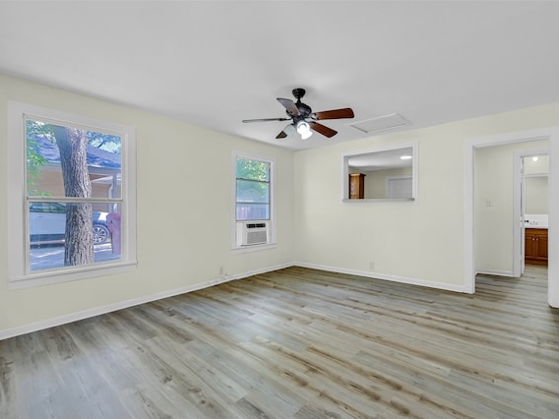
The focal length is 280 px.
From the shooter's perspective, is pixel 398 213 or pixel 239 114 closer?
pixel 239 114

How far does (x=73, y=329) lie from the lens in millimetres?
3038

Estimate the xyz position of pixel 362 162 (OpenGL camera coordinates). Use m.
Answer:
(2.13, 1.19, -7.04)

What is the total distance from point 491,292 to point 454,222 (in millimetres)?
1139

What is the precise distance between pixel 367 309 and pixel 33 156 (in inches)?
161

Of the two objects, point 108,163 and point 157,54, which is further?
point 108,163

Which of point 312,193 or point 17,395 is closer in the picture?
point 17,395

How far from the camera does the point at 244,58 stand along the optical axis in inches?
96.8

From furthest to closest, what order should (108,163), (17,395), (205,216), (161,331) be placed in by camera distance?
(205,216), (108,163), (161,331), (17,395)

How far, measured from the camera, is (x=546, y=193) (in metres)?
6.42

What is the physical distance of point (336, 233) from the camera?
550 cm

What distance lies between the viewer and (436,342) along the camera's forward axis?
8.25 ft

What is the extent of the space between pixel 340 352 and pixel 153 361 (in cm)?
156

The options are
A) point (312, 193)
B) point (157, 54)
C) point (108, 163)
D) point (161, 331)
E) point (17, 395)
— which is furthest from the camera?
point (312, 193)

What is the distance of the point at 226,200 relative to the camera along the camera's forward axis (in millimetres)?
4900

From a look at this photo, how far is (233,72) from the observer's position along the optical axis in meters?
2.71

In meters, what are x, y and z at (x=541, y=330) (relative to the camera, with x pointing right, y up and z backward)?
(2.63, -1.22, -2.69)

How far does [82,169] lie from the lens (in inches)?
134

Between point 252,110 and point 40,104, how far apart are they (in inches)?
88.5

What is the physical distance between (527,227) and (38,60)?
852 centimetres

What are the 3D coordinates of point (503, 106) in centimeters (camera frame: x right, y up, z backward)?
(284, 130, -343)

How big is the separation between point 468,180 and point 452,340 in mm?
2418

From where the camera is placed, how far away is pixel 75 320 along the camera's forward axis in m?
3.25
